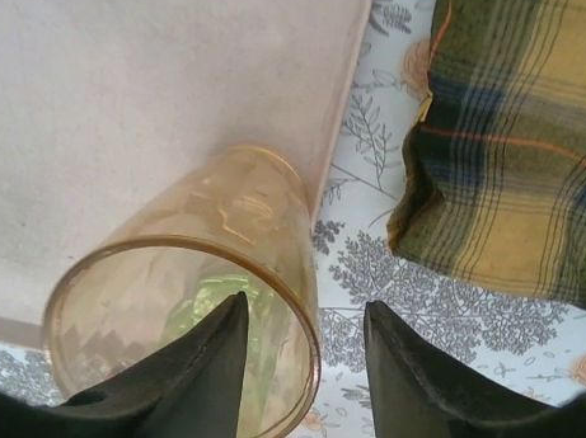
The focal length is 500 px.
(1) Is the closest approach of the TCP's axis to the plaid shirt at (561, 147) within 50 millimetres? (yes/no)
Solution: no
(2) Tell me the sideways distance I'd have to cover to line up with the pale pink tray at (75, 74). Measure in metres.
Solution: Roughly 0.116 metres left for the pale pink tray at (75, 74).
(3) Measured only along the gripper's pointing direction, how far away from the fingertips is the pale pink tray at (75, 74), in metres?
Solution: Around 0.142 metres to go.
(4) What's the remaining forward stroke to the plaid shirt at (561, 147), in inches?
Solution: Looks like 4.0 inches.
